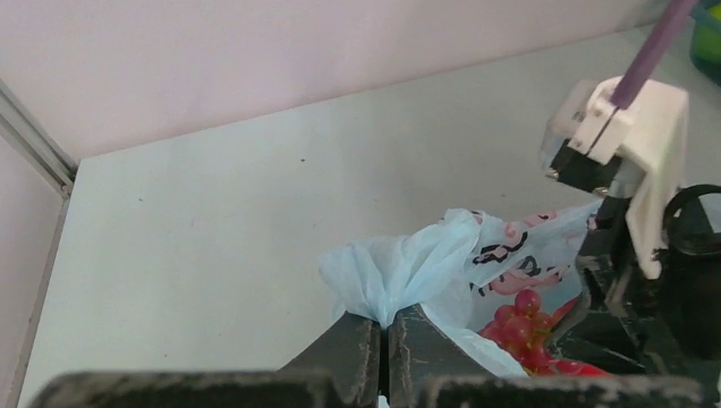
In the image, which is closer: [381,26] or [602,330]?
[602,330]

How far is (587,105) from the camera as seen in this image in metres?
0.179

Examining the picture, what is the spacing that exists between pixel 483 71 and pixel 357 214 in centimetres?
29.9

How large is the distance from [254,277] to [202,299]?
0.058 m

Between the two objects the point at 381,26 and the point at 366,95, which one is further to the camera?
the point at 366,95

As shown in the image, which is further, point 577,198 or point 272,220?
point 272,220

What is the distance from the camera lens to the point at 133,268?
56.3 centimetres

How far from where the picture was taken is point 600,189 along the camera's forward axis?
0.181 m

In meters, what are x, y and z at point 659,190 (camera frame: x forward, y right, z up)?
(0.176, 0.112, 0.005)

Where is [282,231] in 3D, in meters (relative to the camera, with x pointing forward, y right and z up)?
(0.560, -0.087, -0.032)

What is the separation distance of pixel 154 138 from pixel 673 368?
26.89 inches

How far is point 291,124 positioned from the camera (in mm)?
681

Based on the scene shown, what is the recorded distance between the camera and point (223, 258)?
0.549m

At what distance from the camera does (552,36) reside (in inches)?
27.35

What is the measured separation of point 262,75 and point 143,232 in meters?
0.252

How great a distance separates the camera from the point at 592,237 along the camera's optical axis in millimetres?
210

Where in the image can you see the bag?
(414, 268)

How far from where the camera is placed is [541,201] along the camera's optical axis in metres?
0.525
